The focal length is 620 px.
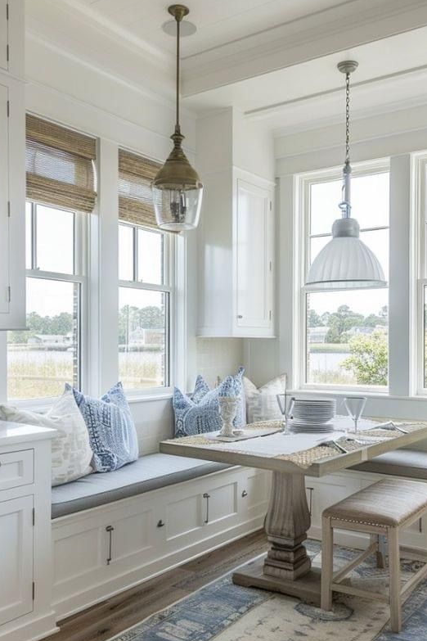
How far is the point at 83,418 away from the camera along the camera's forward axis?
3.19 metres

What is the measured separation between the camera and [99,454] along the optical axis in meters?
3.29

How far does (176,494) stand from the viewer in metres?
3.38

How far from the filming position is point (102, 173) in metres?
3.71

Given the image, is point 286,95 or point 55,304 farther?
point 286,95

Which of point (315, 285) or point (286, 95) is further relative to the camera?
point (286, 95)

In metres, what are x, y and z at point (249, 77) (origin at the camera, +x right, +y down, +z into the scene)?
(0.22, -1.46, 3.79)

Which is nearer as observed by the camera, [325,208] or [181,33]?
[181,33]

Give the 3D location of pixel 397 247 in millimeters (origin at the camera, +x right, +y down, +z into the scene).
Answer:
(1258, -497, 4217)

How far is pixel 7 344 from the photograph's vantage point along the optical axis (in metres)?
3.18

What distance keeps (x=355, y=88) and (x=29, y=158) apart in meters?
2.06

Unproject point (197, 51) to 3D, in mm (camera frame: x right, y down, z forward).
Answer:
(-96, -1643, 3865)

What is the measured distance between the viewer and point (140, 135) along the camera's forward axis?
4019mm

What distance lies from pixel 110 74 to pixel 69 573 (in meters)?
2.81

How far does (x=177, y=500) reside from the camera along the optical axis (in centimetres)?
341

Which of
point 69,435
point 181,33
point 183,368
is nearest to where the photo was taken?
point 69,435

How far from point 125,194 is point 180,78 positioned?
885mm

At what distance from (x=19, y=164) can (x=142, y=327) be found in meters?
1.46

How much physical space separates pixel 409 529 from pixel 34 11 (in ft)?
11.5

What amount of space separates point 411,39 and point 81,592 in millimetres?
3273

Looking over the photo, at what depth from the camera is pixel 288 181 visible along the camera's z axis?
4760 mm

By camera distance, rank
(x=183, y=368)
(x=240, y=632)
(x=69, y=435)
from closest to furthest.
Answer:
1. (x=240, y=632)
2. (x=69, y=435)
3. (x=183, y=368)

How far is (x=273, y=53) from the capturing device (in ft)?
12.1
